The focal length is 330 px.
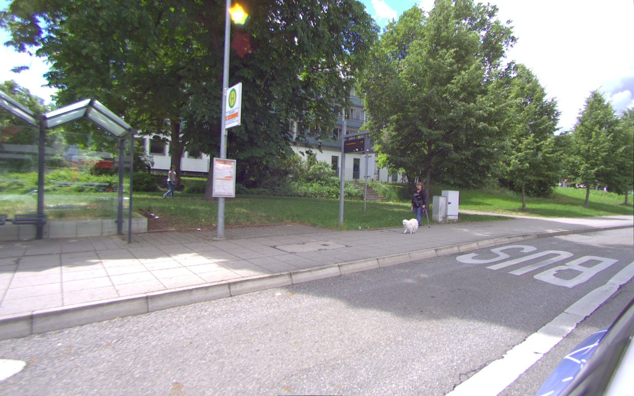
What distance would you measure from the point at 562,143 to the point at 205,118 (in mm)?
20844

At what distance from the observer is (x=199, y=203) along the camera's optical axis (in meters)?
12.2

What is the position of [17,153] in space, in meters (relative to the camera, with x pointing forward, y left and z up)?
(26.76, 24.10, 3.22)

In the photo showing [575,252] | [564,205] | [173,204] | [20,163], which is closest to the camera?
[575,252]

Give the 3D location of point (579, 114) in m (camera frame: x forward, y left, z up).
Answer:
(26.20, -21.31, 6.12)

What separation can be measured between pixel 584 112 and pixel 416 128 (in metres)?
20.0

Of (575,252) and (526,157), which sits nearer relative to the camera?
(575,252)

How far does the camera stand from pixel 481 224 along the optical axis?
12.8 m

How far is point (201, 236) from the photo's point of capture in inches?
316

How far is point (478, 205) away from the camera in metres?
23.8

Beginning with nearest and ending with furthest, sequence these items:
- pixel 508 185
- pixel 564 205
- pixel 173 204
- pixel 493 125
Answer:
pixel 173 204 → pixel 493 125 → pixel 564 205 → pixel 508 185

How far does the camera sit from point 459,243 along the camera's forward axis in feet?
26.6

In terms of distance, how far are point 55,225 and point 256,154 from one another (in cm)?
703

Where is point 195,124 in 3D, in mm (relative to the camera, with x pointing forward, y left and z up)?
(13023, 4635, 2660)

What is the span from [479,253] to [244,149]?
9688 mm

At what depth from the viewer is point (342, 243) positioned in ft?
24.2

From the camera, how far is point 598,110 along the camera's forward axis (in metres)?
24.8

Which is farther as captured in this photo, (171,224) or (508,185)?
(508,185)

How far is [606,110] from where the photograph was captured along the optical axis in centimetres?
2452

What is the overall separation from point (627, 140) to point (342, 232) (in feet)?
90.6

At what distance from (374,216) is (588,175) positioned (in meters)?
22.2

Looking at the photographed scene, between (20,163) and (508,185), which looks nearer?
(20,163)

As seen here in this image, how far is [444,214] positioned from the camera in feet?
44.0
